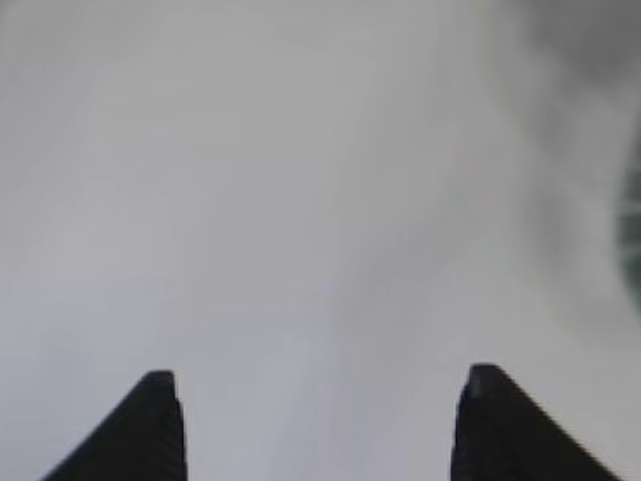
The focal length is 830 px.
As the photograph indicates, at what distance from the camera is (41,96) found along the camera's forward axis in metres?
0.393

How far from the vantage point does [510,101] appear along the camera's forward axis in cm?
30.7

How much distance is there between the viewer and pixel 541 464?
9.0 centimetres

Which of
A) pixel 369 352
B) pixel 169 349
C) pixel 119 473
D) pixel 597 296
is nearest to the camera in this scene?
pixel 119 473

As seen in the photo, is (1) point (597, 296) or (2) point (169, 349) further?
(2) point (169, 349)

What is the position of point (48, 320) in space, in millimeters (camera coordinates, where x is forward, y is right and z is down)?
(390, -126, 37)

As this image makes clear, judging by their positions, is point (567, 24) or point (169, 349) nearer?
point (567, 24)

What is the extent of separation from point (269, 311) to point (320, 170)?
0.204 ft

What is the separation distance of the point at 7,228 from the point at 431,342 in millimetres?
212

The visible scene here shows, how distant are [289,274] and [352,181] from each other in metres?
0.047

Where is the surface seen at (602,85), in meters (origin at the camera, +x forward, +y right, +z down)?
(0.294, 0.099, -0.055)

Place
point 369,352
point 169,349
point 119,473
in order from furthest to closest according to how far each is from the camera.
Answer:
point 169,349 > point 369,352 > point 119,473

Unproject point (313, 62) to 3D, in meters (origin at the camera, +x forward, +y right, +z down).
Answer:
(0.338, -0.003, -0.073)

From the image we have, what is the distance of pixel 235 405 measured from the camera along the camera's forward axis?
1.157 feet

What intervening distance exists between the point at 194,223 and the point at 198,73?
65 millimetres

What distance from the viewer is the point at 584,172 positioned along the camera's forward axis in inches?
11.70

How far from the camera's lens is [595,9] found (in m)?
0.294

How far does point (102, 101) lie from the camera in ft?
1.245

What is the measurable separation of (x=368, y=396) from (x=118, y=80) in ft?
0.588

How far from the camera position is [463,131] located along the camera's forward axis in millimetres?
314

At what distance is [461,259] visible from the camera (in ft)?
1.033

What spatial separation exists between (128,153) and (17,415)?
0.135 m

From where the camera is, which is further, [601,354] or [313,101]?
[313,101]
